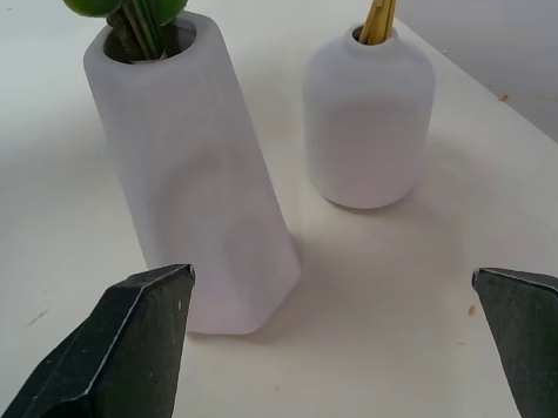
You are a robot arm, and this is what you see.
> dist point (330,196) to the shorter rounded vase near (368,116)? Report lengths in inches.
2.4 inches.
> Quick one: depth of point (432,173)? Report lengths in inches.
11.8 inches.
> Please tell me the depth of the shorter rounded vase near (368,116) as seen from the camera. Report lengths in inches.
9.3 inches.
> How far away does point (204,44) sit from the point where this was shot? Report lengths in inches.
5.8 inches.
> Judging by depth only, is point (134,341) nearer to the viewer than point (389,253)?
Yes.
> Is point (330,196) more remote from the camera than point (168,287)?
Yes.
> From the camera, how far is point (348,58)? Report lengths in inches.
9.1 inches.
